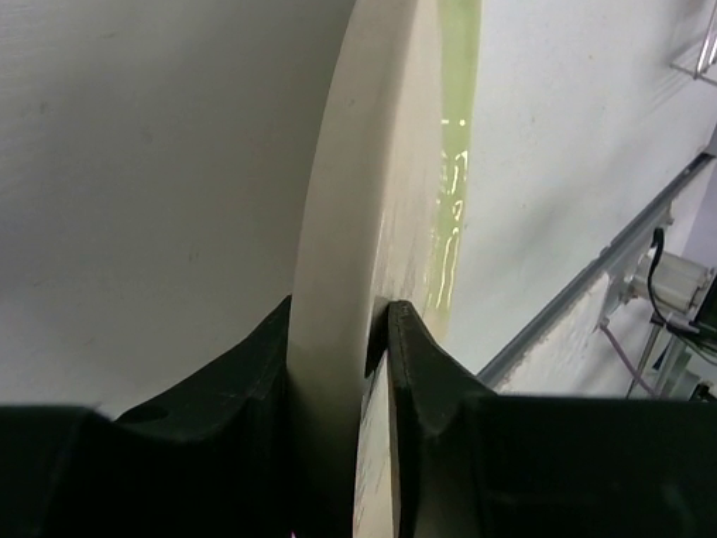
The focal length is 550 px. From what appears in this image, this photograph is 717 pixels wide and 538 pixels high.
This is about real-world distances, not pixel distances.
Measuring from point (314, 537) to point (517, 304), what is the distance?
0.378 m

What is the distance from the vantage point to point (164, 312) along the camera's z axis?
186 mm

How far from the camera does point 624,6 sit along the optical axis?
366 mm

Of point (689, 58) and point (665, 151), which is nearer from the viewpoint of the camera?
point (689, 58)

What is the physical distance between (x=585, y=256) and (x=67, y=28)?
0.518 meters

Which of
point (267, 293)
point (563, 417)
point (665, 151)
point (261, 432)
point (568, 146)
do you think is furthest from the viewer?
point (665, 151)

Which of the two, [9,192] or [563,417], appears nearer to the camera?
[563,417]

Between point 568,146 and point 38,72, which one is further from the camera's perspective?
point 568,146

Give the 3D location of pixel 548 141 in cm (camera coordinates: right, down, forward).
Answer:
(12.7, -8.5, 36.4)

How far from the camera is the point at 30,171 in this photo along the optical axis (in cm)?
13.6

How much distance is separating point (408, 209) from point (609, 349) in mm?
780

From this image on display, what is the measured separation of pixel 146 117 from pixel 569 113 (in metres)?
0.306

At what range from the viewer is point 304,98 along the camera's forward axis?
0.190 metres

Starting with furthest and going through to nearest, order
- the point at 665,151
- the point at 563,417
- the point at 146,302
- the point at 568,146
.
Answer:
the point at 665,151 → the point at 568,146 → the point at 146,302 → the point at 563,417

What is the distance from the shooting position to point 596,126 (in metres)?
0.421

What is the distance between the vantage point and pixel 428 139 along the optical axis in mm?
168

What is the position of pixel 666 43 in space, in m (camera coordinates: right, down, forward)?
(0.267, -0.195, 0.462)

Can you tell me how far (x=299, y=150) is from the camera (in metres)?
0.199

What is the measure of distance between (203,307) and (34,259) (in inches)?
2.44

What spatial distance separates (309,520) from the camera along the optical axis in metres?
0.102

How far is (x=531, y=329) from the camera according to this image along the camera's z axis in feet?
1.695

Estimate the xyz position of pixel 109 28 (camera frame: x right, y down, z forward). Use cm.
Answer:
(-6.2, -6.0, 13.5)

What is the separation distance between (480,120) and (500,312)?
0.618 feet
